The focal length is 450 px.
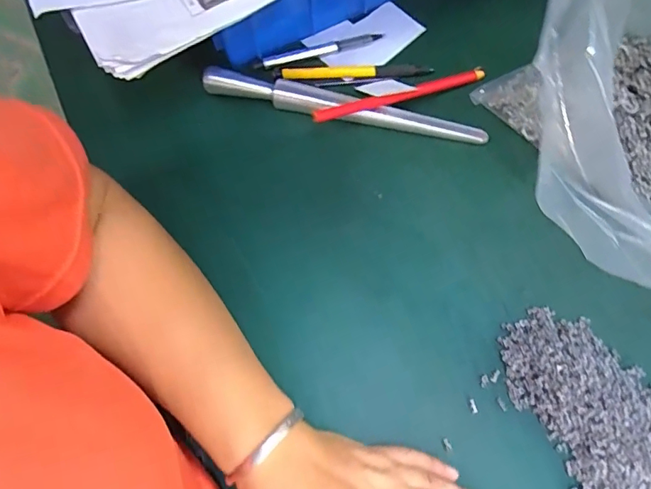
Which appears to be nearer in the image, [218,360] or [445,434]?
[218,360]

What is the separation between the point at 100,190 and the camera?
289mm

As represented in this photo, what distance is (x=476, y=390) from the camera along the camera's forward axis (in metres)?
0.320

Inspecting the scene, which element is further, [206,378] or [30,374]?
[206,378]

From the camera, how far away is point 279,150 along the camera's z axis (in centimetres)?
38.9

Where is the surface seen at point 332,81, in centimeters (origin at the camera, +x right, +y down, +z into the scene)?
(0.7, -14.5, 40.6)

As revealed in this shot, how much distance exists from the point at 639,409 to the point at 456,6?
37.8 cm

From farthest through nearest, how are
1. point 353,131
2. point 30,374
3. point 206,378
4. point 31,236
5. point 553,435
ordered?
point 353,131
point 553,435
point 206,378
point 31,236
point 30,374

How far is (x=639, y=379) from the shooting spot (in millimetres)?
318

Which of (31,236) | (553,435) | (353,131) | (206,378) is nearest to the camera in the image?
(31,236)

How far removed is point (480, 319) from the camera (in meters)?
0.342

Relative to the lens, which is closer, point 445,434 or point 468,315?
point 445,434

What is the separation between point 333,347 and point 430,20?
320mm

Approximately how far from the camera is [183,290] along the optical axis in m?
0.295

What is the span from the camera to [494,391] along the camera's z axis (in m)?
0.319

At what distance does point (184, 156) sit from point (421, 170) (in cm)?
19.6

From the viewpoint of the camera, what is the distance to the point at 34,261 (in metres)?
0.224

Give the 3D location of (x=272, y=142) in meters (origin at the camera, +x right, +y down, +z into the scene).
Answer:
(-0.045, -0.087, 0.392)

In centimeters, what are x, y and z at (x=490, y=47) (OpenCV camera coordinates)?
(15.8, -18.9, 42.4)

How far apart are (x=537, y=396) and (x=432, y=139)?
220mm

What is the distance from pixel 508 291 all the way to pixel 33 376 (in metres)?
0.301

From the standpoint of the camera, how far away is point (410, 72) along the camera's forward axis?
403mm

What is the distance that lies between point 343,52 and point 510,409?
0.333 m
